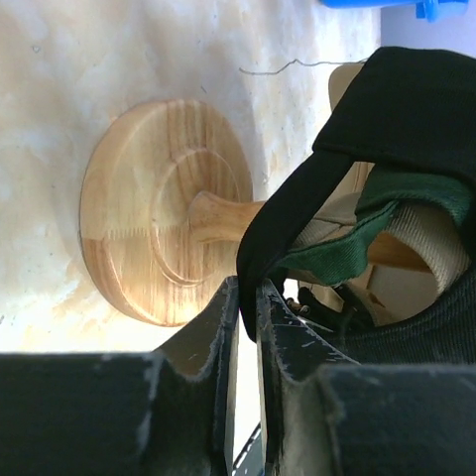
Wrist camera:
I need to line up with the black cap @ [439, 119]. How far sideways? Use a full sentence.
The arm's lateral step to align the jaws with the black cap @ [439, 119] is 69mm to the right.
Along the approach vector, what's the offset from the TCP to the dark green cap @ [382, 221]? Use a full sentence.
The remaining forward travel before the fingers are even with the dark green cap @ [382, 221] is 18mm.
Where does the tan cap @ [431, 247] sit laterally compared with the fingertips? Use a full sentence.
Measured left/right from the fingertips, the tan cap @ [431, 247] sits 67mm to the right.
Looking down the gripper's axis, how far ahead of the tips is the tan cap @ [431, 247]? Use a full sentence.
The forward offset of the tan cap @ [431, 247] from the gripper's fingertips along the approach axis is 7mm.
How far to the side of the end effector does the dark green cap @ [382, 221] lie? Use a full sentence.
Measured sideways from the fingers, the position of the dark green cap @ [382, 221] is 50mm to the right.
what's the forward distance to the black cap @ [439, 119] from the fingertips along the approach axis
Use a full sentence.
Looking down the gripper's axis, the fingertips are behind the black cap @ [439, 119] by 42mm.
